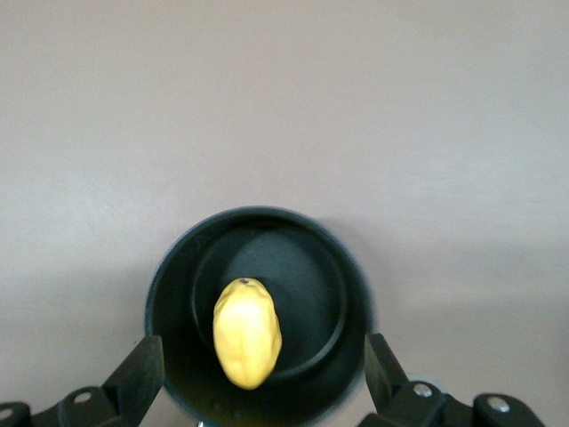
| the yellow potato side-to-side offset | 1.9 cm left |
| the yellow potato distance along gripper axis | 10.1 cm |
